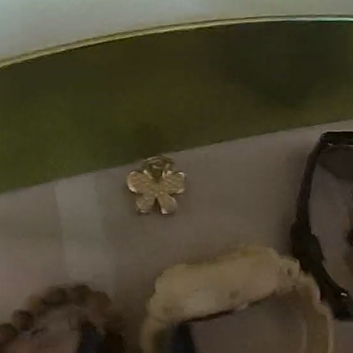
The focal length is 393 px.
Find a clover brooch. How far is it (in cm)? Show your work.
Location: (156, 190)
Edge pixels: (127, 188), (185, 184)
Size in pixels = √((185 - 127)² + (188 - 184)²) = 58 px
Real size ≈ 2.1 cm
Distance = focal length · real size / size in pixels = 393 · 2.1 / 58 = 14.2 cm
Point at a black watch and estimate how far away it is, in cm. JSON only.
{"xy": [331, 225], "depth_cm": 14.8}
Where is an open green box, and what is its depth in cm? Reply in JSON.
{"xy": [69, 97], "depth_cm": 10.0}
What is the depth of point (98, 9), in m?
0.173
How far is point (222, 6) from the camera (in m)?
0.177
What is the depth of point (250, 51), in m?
0.098
